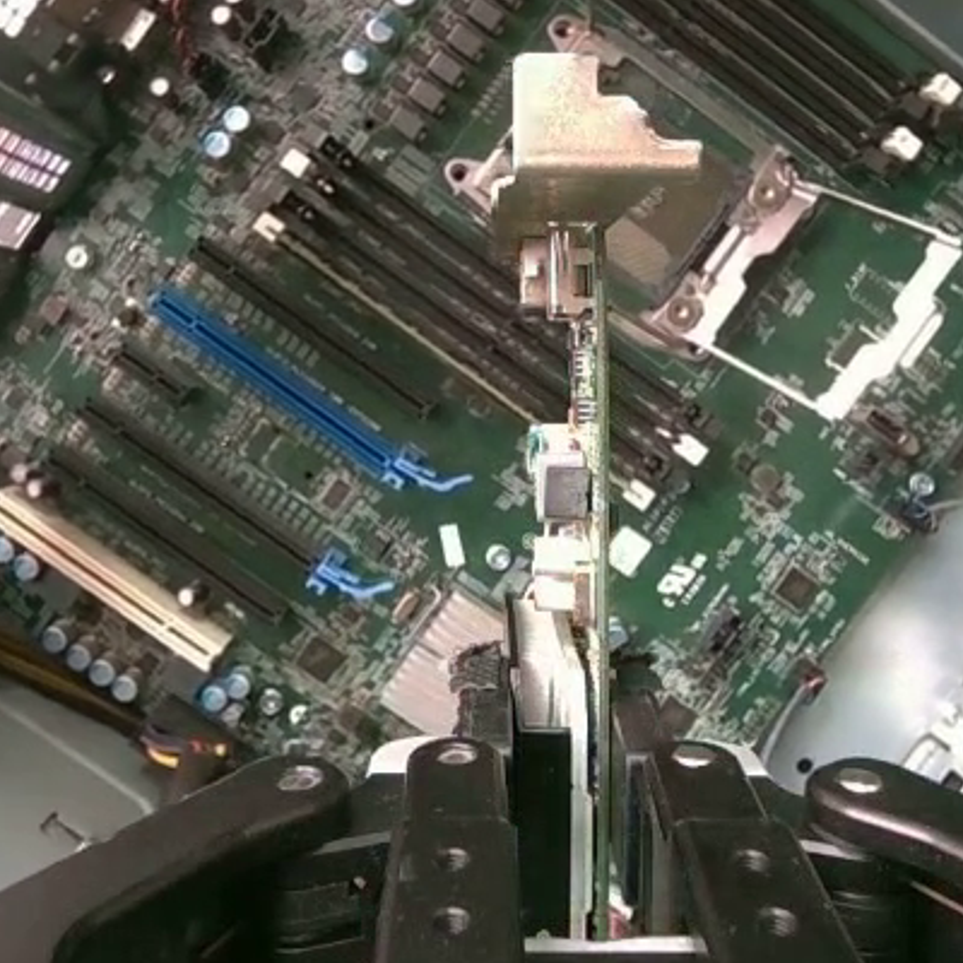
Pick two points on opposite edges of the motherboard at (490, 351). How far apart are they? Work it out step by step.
Physical span ≈ 28.8 cm
Edge pixels: (131, 96), (856, 612)
Span in pixels = √((856 − 131)² + (612 − 96)²) = 890 px
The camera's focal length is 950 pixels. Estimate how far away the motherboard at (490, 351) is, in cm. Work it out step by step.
Depth = focal length × physical span / span in pixels = 950 × 28.8 / 890 = 30.7 cm
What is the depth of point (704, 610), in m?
0.31
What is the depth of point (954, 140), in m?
0.31
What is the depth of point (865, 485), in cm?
31.1
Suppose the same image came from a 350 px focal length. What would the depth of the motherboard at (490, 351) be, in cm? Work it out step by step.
Depth = focal length × physical span / span in pixels = 350 × 28.8 / 890 = 11.3 cm
